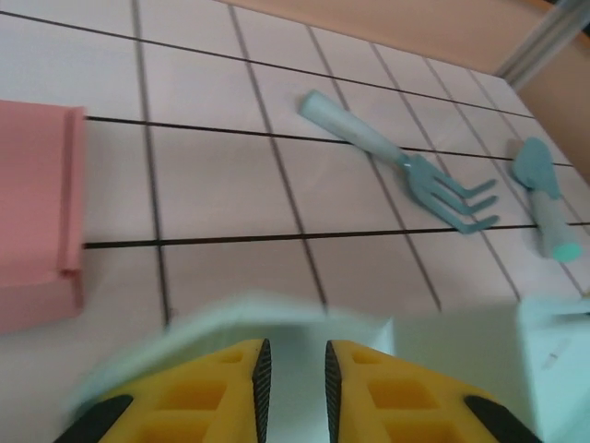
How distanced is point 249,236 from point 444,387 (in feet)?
0.629

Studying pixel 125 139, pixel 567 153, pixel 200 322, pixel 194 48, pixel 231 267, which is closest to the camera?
pixel 200 322

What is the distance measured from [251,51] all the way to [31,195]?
0.275 meters

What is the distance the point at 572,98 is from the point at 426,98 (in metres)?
0.313

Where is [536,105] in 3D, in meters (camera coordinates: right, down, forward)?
(0.429, -0.207, 0.635)

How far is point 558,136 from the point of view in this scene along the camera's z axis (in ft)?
1.984

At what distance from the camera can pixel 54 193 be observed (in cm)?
16.5

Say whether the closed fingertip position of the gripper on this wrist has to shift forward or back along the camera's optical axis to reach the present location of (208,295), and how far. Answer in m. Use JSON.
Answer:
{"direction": "forward", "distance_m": 0.120}

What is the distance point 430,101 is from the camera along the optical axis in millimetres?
470

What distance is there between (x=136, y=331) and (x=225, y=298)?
51mm

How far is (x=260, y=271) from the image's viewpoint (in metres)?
0.236

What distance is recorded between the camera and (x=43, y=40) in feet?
0.886

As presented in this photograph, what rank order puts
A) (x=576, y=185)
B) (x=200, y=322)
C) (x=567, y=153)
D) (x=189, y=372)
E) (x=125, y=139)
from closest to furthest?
1. (x=189, y=372)
2. (x=200, y=322)
3. (x=125, y=139)
4. (x=576, y=185)
5. (x=567, y=153)

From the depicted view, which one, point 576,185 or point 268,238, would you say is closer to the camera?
point 268,238

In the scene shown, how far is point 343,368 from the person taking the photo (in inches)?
2.87

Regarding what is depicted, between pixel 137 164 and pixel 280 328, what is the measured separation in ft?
0.468

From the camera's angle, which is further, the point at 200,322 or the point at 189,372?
the point at 200,322

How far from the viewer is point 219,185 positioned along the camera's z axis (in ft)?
0.856

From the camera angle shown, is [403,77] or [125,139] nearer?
[125,139]

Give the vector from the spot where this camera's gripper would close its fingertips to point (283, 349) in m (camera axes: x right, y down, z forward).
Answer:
(-0.007, 0.039, 0.120)

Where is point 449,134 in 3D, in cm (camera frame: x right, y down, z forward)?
(18.9, -10.8, 44.0)

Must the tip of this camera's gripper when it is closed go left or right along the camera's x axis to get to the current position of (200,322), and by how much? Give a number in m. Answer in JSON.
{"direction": "left", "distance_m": 0.053}

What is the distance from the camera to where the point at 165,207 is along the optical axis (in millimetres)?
234

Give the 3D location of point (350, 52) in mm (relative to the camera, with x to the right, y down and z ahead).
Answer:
(72, -215, 455)

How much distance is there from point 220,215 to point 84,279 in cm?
9.0

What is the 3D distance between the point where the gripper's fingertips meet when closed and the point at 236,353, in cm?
2.0

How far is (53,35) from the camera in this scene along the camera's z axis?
10.87 inches
